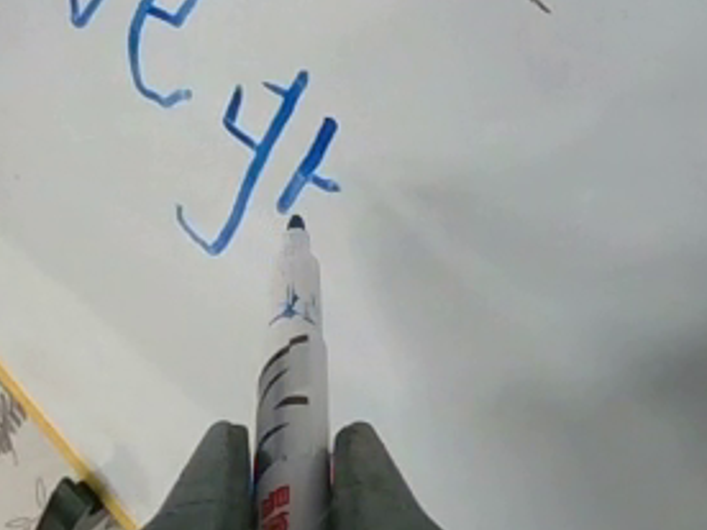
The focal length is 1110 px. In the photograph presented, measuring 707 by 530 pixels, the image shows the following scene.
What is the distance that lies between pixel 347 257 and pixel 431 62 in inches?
2.02

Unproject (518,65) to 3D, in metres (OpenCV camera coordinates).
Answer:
(0.025, -0.030, 0.173)

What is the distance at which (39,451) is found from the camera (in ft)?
1.341

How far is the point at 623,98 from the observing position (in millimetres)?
162

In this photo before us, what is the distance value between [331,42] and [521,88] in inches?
1.64

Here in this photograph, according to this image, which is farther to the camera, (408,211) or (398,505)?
(408,211)

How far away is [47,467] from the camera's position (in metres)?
0.406

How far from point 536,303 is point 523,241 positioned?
0.011 metres

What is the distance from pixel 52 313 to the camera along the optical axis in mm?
336

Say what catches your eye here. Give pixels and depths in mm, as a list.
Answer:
- marker (285, 428): 141 mm

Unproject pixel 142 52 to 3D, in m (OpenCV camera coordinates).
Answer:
(-0.047, -0.047, 0.244)

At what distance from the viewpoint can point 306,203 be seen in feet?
0.737

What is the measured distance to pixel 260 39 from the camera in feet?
0.702

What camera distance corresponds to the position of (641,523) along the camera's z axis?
0.634 ft

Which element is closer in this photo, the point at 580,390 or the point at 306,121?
the point at 580,390

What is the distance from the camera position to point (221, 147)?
23.7 centimetres

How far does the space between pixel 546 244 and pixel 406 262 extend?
3.5cm
